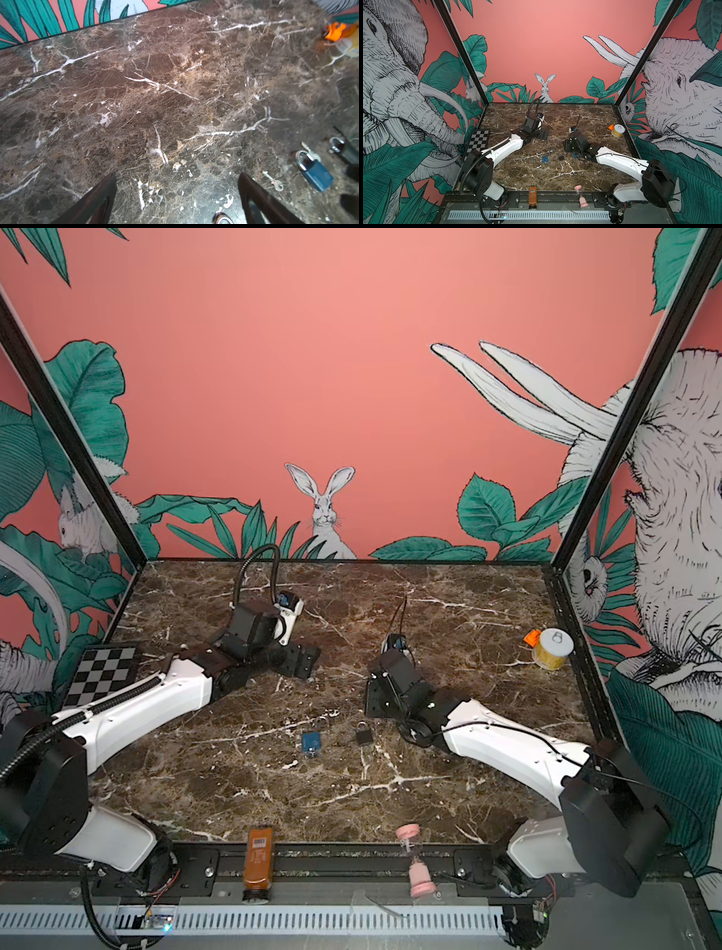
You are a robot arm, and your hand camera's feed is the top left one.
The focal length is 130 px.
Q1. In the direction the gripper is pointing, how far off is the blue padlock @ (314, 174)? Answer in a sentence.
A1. Ignoring sideways offset, the blue padlock @ (314, 174) is ahead of the fingertips along the gripper's axis by 83 mm.

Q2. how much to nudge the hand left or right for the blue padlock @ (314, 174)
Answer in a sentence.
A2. For the fingers to line up with the blue padlock @ (314, 174), the hand should shift 245 mm right.

